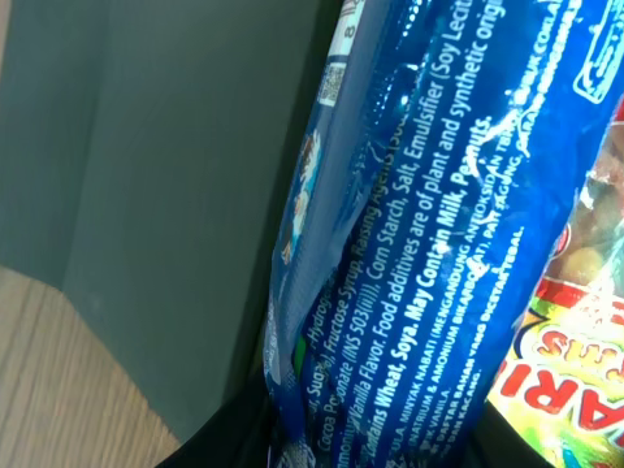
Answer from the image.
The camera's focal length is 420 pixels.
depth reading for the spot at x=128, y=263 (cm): 25.7
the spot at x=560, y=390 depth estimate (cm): 16.1
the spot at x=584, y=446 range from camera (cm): 16.5
